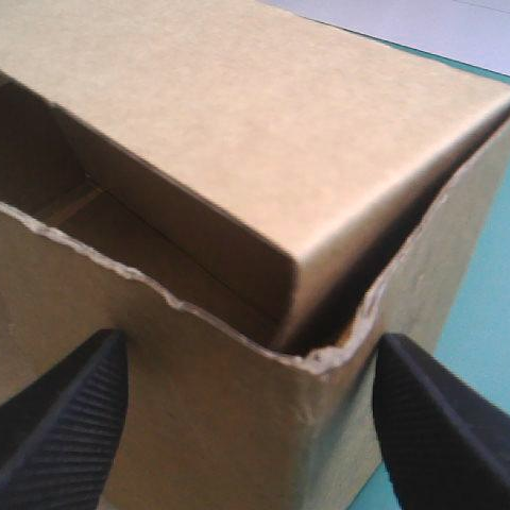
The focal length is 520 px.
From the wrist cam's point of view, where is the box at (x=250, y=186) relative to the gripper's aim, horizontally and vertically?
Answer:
0.0 cm left and 4.2 cm up
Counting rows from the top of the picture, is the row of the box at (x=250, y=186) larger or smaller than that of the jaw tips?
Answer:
smaller
